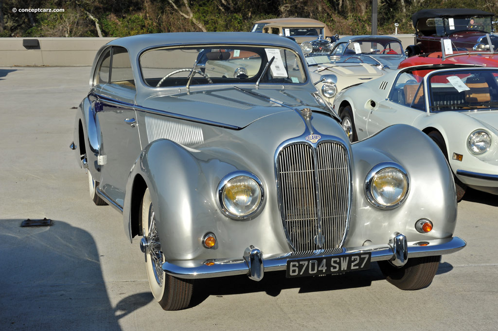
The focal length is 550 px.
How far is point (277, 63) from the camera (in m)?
4.83
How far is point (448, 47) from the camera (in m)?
11.40
